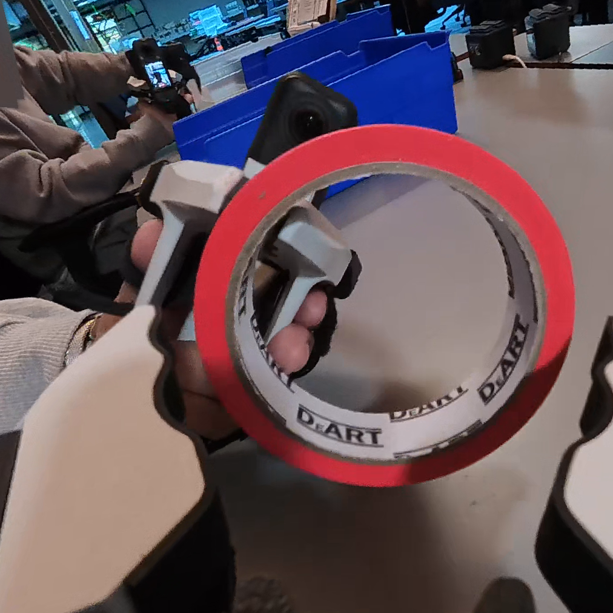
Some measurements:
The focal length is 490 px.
[request] What is the distance between the camera and point column 214, row 168? (Unit: inches) Return JSON.
[reply] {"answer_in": 5.8}
[request] Taking point column 201, row 239 as the reference, how far behind it is point column 599, row 197 in depth? (Unit: inches) Return JSON.
[reply] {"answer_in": 5.5}
[request] Estimate the camera's range to point column 502, row 332. (Unit: inches) Return JSON.
[reply] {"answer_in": 5.6}
[request] Can you tell me whether point column 162, row 106 or point column 558, row 218 is closer to the camera? Return JSON.
[reply] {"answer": "point column 558, row 218"}
[request] Quick one: depth of point column 35, row 250? (Unit: inches) Return JSON.
[reply] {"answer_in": 44.4}
[request] dist point column 558, row 218 to point column 214, row 168? (Unit: inches) Return JSON.
[reply] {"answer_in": 10.7}
